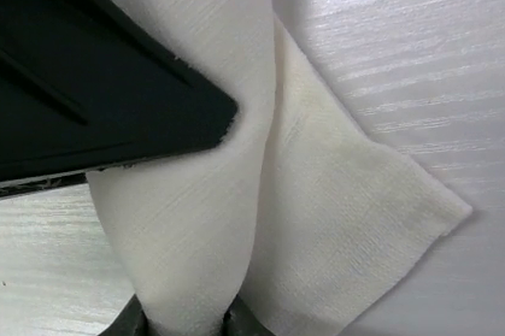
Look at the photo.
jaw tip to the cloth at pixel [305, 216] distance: 4.6 centimeters
